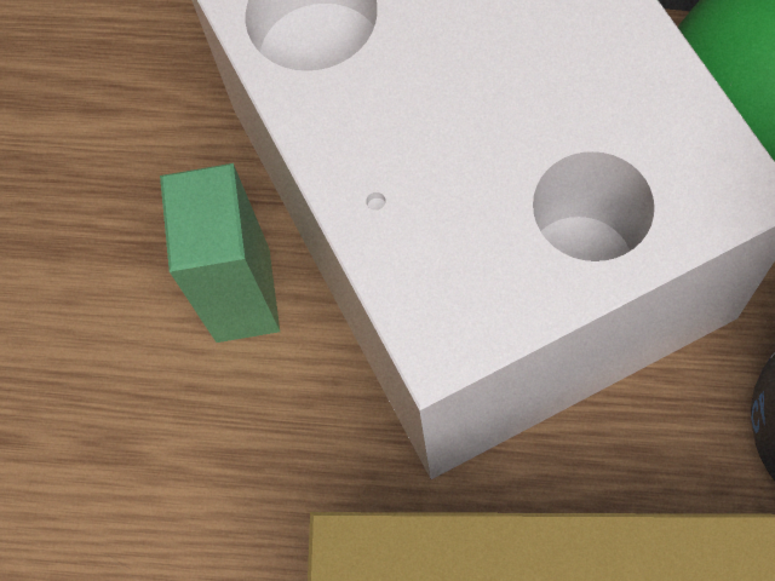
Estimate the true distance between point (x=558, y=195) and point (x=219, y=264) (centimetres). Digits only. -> 8
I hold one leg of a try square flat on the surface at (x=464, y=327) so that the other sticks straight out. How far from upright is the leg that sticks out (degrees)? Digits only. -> 0
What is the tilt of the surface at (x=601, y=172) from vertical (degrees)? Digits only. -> 0
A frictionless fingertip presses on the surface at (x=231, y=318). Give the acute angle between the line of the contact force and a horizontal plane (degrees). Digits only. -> 0
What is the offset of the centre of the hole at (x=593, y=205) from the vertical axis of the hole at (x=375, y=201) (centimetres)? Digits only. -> 5
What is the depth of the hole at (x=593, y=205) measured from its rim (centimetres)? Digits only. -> 3
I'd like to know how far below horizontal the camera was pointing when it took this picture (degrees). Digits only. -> 69
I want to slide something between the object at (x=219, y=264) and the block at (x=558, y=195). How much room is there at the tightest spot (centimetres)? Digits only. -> 1
